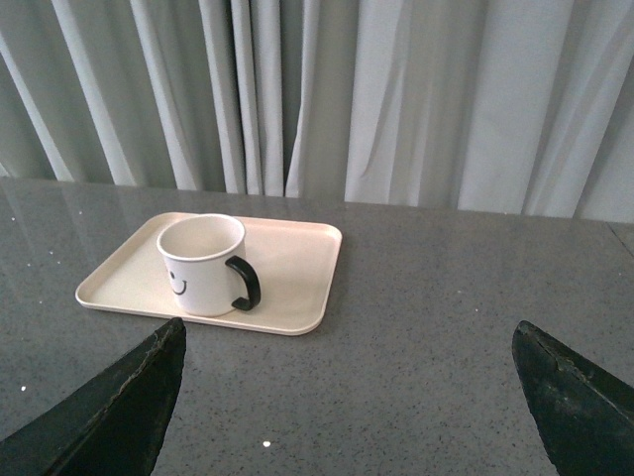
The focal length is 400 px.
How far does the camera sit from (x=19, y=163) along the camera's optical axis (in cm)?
80.1

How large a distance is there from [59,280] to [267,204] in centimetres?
32.6

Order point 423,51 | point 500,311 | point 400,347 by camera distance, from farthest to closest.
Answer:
1. point 423,51
2. point 500,311
3. point 400,347

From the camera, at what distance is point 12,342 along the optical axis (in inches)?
16.52

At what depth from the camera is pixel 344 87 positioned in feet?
1.977

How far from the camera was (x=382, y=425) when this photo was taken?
334 mm

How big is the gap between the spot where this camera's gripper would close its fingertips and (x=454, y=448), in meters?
0.280

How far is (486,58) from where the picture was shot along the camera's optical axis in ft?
1.720

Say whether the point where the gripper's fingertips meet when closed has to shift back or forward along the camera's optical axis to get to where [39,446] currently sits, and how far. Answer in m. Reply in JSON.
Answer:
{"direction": "back", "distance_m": 0.041}

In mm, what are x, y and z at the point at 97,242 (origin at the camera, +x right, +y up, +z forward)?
(-331, 0, 591)

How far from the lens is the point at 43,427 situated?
6.3cm

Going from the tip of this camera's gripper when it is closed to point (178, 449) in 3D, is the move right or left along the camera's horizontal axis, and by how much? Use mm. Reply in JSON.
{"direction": "left", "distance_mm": 120}

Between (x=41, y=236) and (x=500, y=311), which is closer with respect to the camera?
(x=500, y=311)

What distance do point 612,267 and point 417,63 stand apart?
1.237ft

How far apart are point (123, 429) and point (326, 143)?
62.1 centimetres

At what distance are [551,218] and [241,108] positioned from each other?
53.1 cm

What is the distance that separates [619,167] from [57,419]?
708mm

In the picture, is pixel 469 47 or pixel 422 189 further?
pixel 422 189

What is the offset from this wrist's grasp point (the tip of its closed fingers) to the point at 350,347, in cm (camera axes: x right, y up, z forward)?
(2.6, -8.6, 30.8)

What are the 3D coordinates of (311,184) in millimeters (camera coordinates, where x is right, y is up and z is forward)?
(-10, 102, 700)

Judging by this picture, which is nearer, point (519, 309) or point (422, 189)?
point (519, 309)

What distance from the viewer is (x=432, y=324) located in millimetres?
433

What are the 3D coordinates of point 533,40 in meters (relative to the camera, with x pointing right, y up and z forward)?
(0.268, 0.251, 0.484)

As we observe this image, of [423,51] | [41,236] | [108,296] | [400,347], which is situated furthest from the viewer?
[41,236]

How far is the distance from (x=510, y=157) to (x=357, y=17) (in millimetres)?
298

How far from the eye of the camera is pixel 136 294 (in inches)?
19.05

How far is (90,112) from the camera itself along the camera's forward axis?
2.274ft
